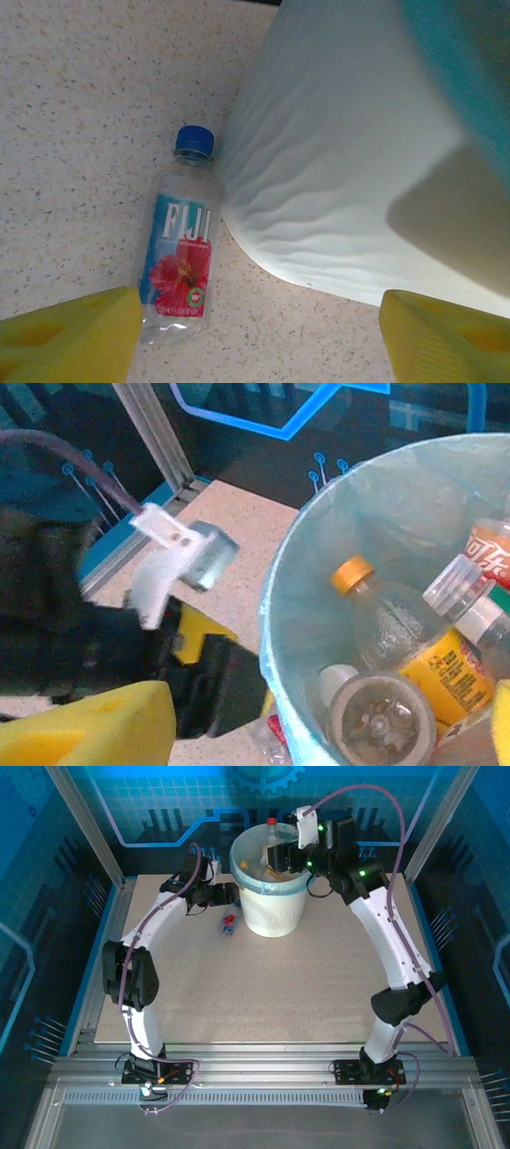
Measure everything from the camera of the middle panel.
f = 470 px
Prompt: I need the distance from the fingertips to the blue-lined bin at (289, 598). Tell me briefly.
Response: Looks like 0.205 m.

